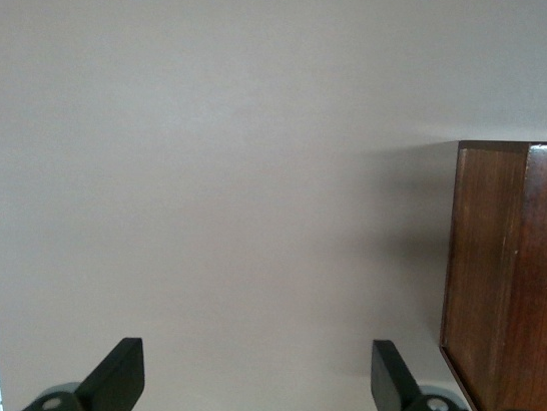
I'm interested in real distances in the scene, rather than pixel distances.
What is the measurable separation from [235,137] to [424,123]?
0.965 feet

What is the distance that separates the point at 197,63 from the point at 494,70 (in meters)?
0.449

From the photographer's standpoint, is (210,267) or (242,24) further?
(210,267)

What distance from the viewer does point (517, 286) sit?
403mm

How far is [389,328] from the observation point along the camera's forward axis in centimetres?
64.9

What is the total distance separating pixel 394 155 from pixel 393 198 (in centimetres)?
6.8

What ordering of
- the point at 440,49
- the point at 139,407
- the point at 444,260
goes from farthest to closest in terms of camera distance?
1. the point at 139,407
2. the point at 444,260
3. the point at 440,49

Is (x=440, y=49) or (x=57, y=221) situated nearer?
(x=440, y=49)

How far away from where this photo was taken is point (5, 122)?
2.229 feet

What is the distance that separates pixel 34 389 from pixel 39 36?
65.9 centimetres

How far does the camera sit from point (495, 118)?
22.62 inches

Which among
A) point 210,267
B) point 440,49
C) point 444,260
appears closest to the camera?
point 440,49

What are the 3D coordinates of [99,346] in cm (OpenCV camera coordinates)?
(-32.8, 26.6, 72.9)

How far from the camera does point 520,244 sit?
0.396m

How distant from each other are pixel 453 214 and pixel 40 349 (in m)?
0.793

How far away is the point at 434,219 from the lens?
2.003 ft

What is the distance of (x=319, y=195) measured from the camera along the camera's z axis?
629 mm

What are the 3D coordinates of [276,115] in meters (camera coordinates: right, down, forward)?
(0.004, -0.141, 0.617)

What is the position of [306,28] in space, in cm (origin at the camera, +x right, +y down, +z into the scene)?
(5.0, -26.8, 59.0)

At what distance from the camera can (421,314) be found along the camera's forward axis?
63.8 centimetres

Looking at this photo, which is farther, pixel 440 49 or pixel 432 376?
pixel 432 376

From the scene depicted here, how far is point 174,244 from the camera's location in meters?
0.675

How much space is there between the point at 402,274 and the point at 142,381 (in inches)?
21.46
